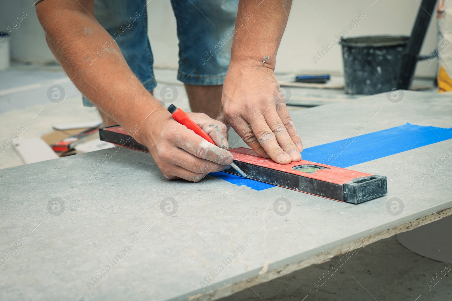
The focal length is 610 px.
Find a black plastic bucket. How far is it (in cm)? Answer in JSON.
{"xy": [372, 63], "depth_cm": 252.8}
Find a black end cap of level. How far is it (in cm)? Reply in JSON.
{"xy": [365, 188], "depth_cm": 85.4}
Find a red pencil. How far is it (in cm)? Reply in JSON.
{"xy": [196, 129], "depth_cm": 95.8}
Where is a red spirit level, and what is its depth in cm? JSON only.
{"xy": [286, 173], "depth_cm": 91.5}
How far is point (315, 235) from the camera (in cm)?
78.8
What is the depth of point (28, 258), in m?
0.774
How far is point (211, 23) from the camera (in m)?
1.411
